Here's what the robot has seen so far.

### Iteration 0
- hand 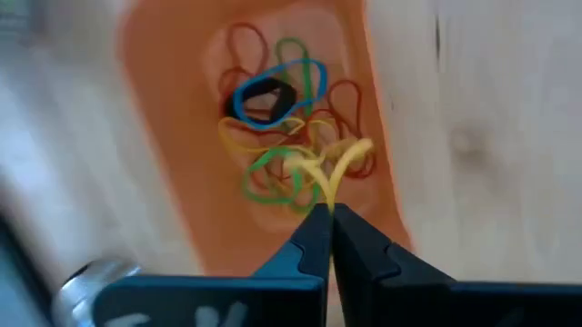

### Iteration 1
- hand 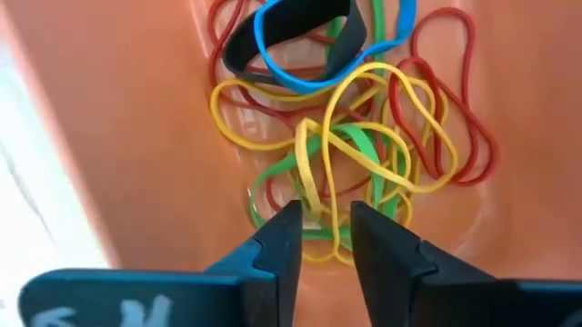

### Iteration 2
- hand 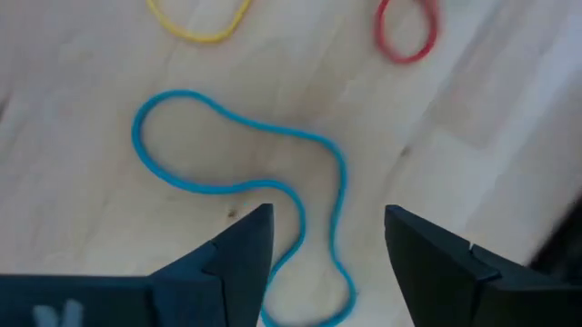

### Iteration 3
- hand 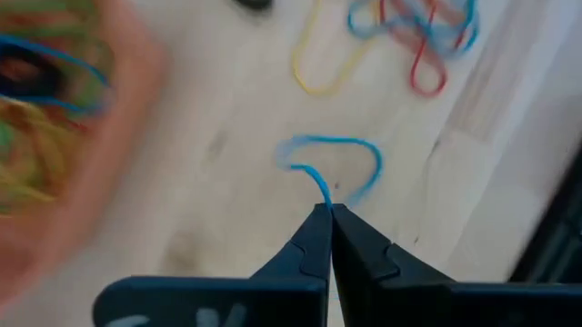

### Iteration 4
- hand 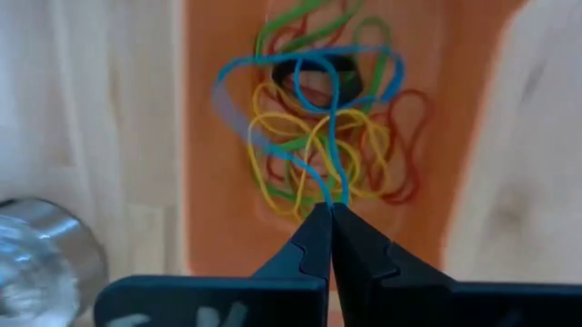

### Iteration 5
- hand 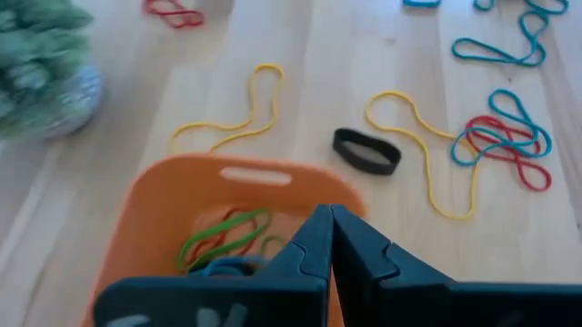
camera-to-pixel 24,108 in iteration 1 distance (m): 0.141
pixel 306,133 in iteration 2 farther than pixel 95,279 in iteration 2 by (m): 0.077
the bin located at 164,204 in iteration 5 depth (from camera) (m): 0.203
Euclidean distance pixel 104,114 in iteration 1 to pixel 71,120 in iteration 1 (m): 0.010
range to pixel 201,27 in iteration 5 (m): 0.335
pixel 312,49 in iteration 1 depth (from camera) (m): 0.128
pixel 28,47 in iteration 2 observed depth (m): 0.096
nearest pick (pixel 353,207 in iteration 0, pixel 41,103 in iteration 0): pixel 353,207 in iteration 0
